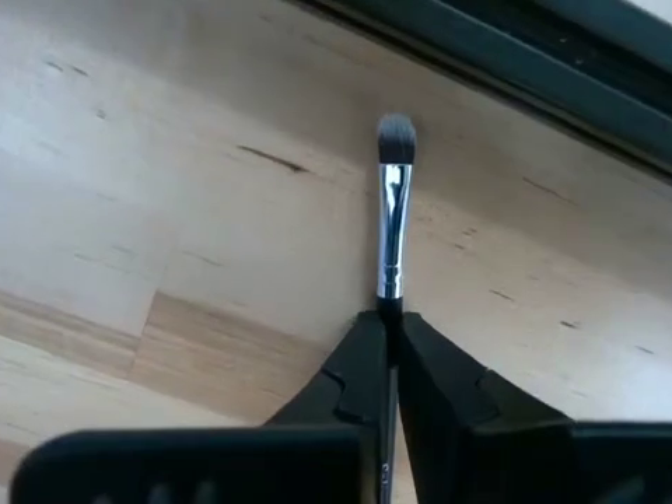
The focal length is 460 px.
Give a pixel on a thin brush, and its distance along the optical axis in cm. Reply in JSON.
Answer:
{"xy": [388, 240], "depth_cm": 9.2}

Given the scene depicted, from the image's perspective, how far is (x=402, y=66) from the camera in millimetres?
83

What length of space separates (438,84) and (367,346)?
51 millimetres

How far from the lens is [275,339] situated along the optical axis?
0.100 m

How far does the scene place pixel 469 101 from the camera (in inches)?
3.36

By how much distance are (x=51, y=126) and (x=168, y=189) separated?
0.94 inches

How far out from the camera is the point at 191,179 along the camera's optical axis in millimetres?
90

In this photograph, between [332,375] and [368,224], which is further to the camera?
[368,224]

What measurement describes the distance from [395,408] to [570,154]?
0.063m

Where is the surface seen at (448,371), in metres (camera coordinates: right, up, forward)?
(0.019, -0.020, 0.074)

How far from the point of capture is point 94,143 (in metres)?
0.087

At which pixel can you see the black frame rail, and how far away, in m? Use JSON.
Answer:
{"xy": [567, 84], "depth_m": 0.083}

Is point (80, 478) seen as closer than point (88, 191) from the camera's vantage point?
Yes

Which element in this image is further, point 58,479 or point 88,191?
point 88,191

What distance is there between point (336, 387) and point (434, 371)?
0.017 m

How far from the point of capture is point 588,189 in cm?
9.1

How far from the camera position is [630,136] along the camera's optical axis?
0.086 m

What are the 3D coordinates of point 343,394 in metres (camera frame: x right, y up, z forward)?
(0.001, -0.021, 0.066)

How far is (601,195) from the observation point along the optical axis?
0.091 m
